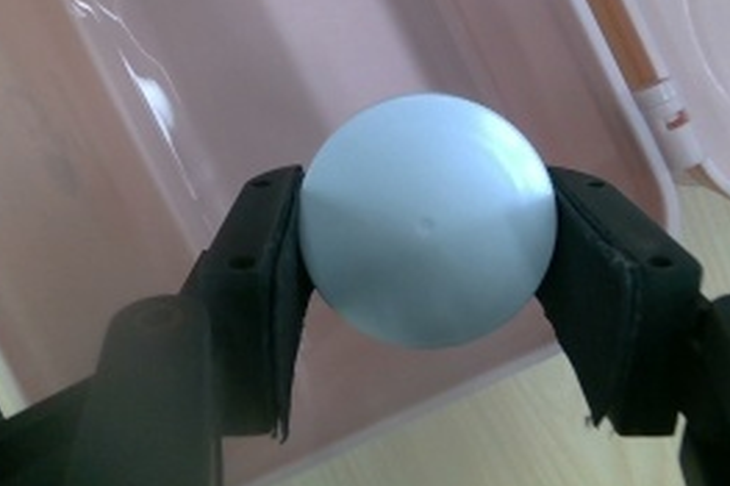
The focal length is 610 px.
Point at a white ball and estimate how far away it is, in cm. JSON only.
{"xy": [428, 212], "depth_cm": 8.8}
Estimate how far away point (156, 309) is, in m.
0.070
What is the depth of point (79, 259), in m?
0.186
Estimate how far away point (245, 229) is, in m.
0.084
